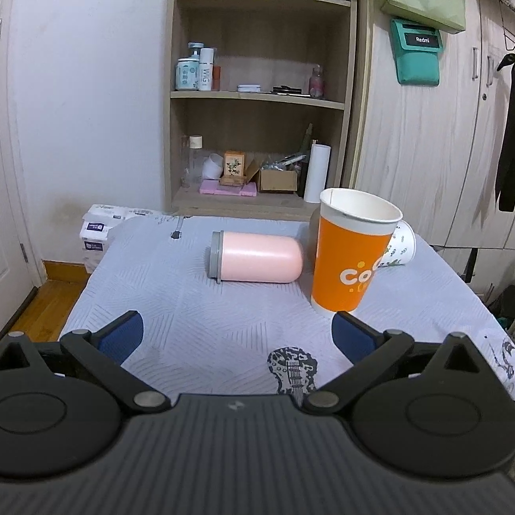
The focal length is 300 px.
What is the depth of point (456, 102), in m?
0.578
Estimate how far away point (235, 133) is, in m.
1.001
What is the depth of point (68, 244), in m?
1.342
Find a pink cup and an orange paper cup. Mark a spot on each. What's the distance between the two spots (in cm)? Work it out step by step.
Pink cup: pixel (240, 256), depth ≈ 35.5 cm
Orange paper cup: pixel (357, 226), depth ≈ 26.1 cm
Difference in the image plane ≈ 11.2 cm
Depth difference = 35.5 - 26.1 = 9.4 cm
Straight-line distance = sqrt(difference in the image plane^2 + depth difference^2) = sqrt(11.2^2 + 9.4^2) = 14.6 cm
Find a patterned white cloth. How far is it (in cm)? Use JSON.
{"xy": [211, 336], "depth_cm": 29.6}
